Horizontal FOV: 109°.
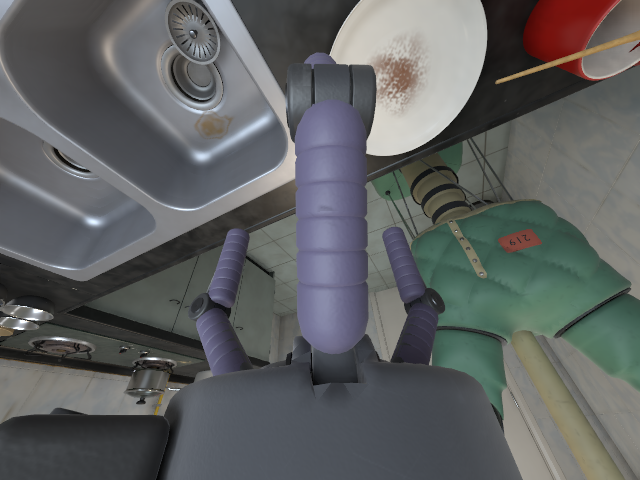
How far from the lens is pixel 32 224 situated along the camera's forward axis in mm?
569

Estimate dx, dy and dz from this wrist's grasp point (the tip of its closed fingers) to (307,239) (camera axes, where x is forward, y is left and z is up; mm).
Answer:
(-89, 1, -24)

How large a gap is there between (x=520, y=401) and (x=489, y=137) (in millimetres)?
1750

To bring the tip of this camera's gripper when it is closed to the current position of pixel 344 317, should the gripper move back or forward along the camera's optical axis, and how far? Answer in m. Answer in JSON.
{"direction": "back", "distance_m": 0.090}

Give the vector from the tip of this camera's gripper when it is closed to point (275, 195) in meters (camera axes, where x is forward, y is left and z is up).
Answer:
(0.319, 0.086, 0.063)

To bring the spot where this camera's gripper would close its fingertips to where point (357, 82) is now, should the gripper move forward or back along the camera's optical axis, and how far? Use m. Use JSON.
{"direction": "back", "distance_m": 0.089}

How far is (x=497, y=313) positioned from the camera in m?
0.486

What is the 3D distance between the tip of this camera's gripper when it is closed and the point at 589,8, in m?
0.322

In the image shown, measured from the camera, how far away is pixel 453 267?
54.2cm

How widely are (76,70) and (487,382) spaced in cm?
92.9

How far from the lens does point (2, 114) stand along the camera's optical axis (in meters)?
0.315

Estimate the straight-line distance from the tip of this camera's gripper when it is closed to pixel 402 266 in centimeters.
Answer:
6.1

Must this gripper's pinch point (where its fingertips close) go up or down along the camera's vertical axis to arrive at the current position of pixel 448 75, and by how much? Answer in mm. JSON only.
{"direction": "up", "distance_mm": 194}

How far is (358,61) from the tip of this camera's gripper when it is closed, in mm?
259

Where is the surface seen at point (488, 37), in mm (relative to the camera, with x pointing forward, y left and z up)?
(281, -207, 249)

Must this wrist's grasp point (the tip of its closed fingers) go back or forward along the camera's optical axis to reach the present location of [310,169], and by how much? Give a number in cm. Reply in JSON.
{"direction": "back", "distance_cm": 8.9}

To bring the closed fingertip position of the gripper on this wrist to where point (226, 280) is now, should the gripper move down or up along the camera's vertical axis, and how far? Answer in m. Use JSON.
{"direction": "down", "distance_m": 0.045}

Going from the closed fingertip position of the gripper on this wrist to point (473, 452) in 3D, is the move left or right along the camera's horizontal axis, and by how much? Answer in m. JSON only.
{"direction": "right", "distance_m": 0.025}

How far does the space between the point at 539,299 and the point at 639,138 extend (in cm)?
64.7

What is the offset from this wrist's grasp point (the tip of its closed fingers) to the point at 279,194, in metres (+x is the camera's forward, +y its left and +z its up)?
(0.318, 0.077, 0.065)
